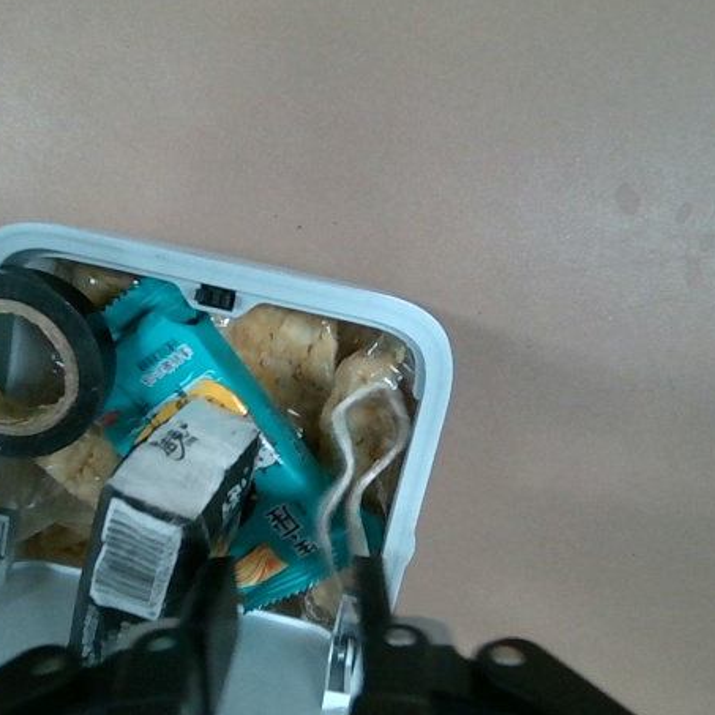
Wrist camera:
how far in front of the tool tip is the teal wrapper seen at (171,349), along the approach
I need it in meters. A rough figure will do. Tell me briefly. 0.03 meters or so.
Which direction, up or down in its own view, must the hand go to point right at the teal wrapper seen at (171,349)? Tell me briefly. I'd say up.
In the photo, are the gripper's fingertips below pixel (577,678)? No.
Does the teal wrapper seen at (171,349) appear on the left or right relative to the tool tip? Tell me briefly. Should be left.
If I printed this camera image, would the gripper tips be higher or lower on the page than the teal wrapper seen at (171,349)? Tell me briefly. In the camera image, the gripper tips appear lower than the teal wrapper seen at (171,349).
